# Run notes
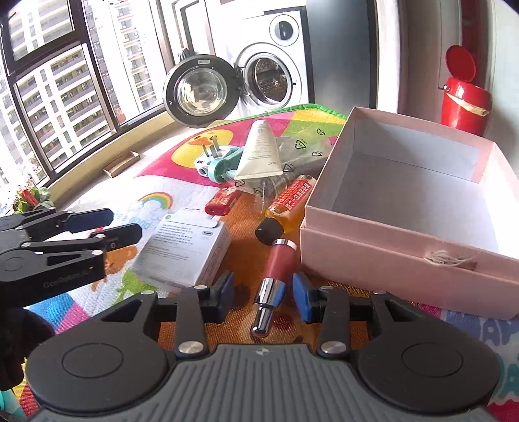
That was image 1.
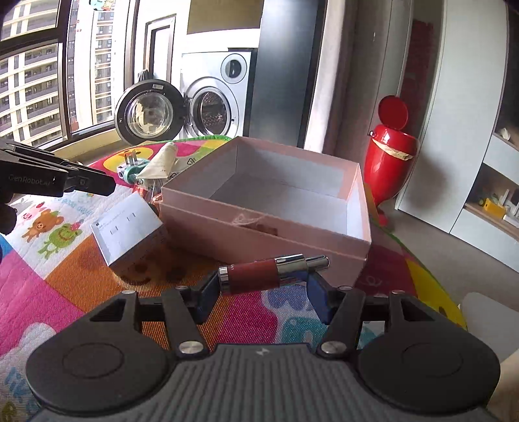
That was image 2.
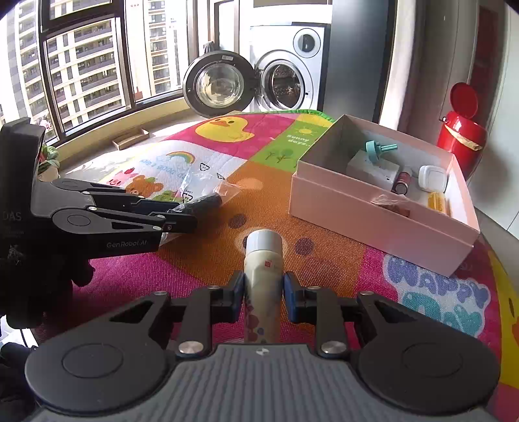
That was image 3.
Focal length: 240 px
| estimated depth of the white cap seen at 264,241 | 0.135 m. |
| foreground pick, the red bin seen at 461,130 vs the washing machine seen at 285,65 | The red bin. |
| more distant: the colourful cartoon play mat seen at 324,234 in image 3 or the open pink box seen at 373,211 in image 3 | The colourful cartoon play mat. |
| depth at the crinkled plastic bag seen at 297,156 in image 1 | 0.261 m. |
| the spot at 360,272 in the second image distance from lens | 0.193 m. |
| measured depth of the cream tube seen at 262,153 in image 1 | 0.245 m. |
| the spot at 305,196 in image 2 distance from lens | 0.363 m. |
